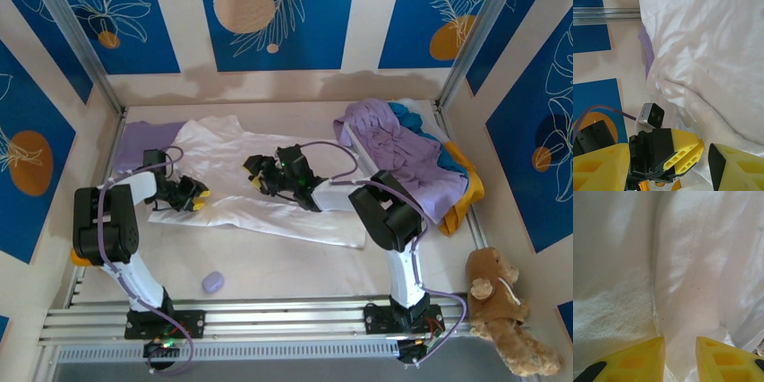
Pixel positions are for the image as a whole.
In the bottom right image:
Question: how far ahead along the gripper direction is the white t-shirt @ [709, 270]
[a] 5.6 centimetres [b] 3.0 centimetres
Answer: [b] 3.0 centimetres

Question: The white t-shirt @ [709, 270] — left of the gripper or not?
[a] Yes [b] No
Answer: [b] No

